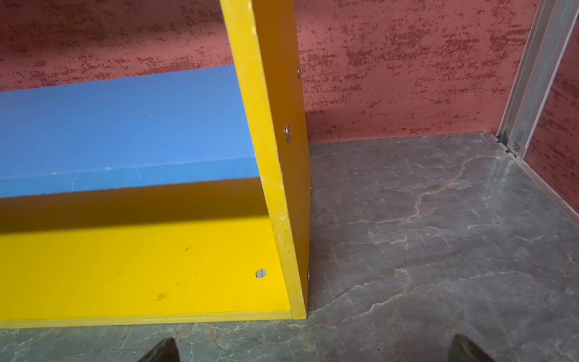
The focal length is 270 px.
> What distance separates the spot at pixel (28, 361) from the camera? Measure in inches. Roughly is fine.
about 9 inches
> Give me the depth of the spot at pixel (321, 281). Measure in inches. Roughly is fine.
about 10 inches
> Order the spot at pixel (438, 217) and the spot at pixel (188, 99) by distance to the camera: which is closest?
the spot at pixel (188, 99)
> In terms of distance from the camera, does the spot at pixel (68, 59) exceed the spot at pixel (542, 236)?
yep
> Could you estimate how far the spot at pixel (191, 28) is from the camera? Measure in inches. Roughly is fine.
about 17 inches
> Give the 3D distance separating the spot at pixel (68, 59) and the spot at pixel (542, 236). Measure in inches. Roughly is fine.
about 27 inches
